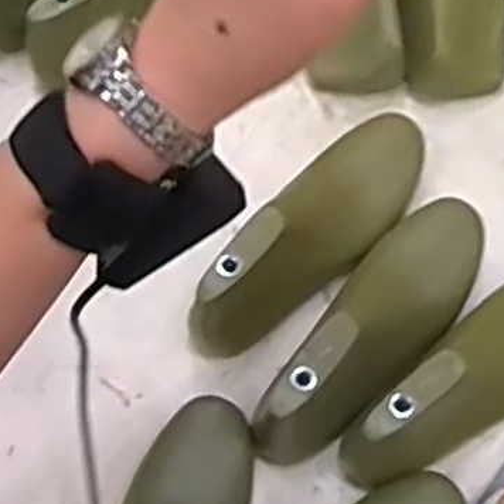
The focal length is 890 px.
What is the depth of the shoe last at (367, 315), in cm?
62.4
